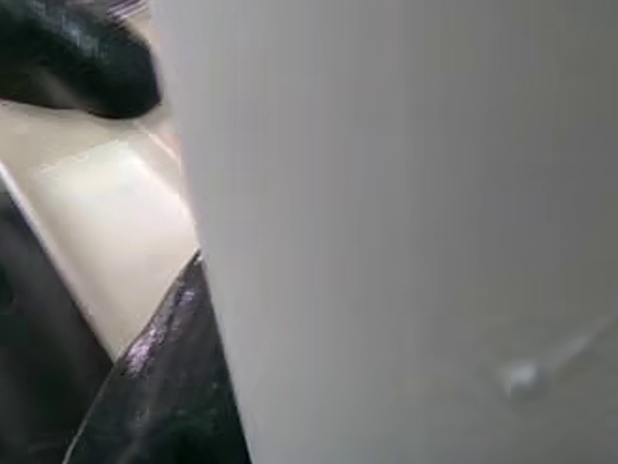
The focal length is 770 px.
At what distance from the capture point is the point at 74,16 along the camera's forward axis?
0.136m

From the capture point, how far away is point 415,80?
47mm

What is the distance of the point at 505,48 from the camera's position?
0.045 m

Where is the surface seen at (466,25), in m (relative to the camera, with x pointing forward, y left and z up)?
(0.044, -0.009, 0.012)

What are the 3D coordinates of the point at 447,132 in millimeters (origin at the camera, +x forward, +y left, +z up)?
(48, -9, 6)

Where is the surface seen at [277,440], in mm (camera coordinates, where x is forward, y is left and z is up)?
(60, 2, -16)

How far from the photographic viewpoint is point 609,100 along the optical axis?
46mm

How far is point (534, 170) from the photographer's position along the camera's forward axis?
0.160 feet

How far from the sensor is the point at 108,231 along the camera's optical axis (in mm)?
250

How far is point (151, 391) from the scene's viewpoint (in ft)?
0.210

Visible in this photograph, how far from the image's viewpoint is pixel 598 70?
0.045m

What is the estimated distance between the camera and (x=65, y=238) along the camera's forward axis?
25.1cm
